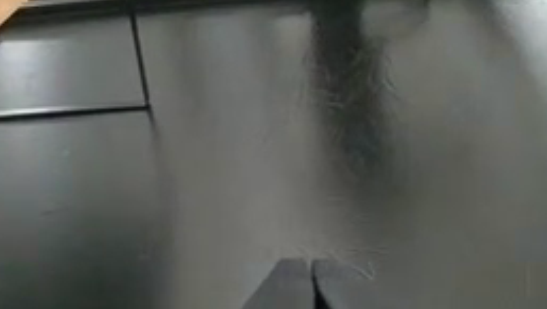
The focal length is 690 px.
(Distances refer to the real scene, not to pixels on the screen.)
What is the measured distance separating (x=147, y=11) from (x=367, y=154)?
0.382 meters

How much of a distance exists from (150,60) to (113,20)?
139 millimetres

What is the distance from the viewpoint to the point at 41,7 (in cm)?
75.5

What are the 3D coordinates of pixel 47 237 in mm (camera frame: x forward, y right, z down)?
(387, -129, 47)

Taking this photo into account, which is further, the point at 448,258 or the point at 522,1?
the point at 522,1

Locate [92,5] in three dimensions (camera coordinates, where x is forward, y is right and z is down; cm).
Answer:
(74.5, -19.7, -16.1)

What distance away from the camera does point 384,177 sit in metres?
0.407

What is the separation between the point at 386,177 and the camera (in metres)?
0.407

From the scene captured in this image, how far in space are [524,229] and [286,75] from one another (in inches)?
9.78

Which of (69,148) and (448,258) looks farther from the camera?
(69,148)

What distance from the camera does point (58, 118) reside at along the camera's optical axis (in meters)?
0.522

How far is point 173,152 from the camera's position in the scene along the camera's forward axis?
0.458m

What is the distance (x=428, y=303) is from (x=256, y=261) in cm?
8.8

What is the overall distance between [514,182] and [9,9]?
0.278 metres

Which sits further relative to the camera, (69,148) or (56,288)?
(69,148)

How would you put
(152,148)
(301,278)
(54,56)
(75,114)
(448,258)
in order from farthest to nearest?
(54,56) > (75,114) > (152,148) > (448,258) > (301,278)

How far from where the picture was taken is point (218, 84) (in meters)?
0.549

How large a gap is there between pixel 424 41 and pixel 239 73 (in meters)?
0.157

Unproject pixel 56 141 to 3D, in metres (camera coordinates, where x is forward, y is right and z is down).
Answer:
(0.490, -0.157, -0.009)

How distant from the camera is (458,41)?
1.881ft

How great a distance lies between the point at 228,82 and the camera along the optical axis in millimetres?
550

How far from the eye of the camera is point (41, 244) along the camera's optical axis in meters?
0.381

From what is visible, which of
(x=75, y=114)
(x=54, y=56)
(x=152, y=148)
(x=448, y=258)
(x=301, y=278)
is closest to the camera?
(x=301, y=278)
